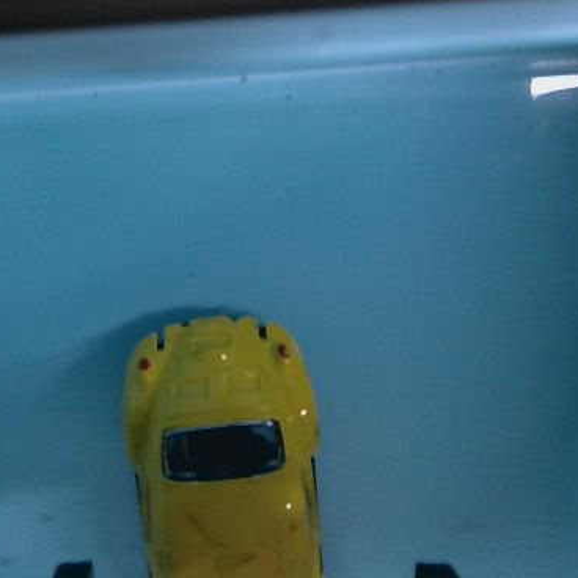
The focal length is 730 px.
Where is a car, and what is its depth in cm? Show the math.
Location: (219, 398)
Edge pixels: (128, 450), (316, 445)
Span in the image = √((316 - 128)² + (450 - 445)²) = 188 px
Real span ≈ 4.4 cm
Depth = focal length × real span / span in the image = 730 × 4.4 / 188 = 17.1 cm
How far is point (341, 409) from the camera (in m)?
0.193
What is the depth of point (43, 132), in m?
0.178
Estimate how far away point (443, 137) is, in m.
0.178
